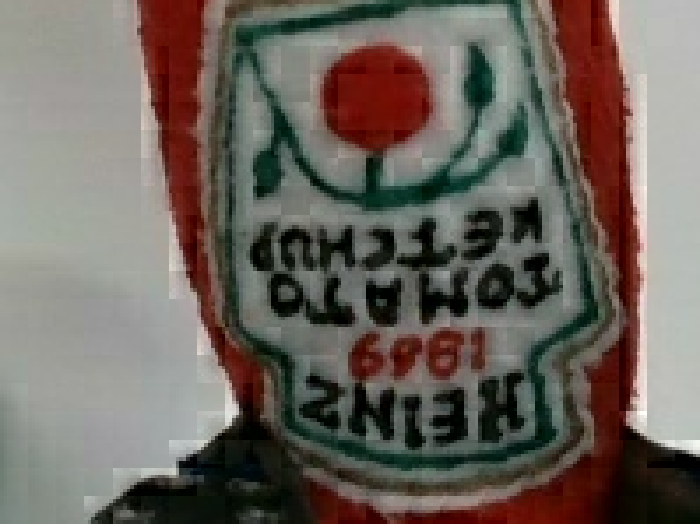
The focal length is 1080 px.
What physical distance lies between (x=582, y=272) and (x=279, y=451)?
0.148 feet

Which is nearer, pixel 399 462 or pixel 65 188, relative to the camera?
pixel 399 462

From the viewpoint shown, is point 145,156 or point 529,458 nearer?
point 529,458

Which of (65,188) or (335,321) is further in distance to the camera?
(65,188)

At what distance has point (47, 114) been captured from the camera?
36.0 cm

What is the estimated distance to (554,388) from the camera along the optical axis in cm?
14.7

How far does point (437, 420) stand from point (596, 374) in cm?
2.2

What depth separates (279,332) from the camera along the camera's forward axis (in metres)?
0.143

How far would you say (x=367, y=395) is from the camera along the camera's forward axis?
5.65 inches

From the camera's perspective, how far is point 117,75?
0.364m

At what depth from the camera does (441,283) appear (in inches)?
5.59

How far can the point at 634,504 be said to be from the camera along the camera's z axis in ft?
0.520

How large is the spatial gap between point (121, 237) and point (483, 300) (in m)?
0.240

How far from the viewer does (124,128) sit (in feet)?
1.194

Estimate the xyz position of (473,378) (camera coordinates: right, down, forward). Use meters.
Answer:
(0.016, 0.015, 0.145)

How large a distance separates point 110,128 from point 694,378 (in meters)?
0.214

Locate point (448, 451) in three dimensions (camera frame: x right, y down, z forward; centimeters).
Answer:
(1.3, 2.5, 14.6)

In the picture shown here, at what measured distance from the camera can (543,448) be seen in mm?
148

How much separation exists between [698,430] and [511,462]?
0.832 ft

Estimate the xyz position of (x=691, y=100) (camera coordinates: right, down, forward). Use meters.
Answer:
(0.115, -0.055, 0.386)

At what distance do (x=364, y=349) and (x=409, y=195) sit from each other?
0.070 ft
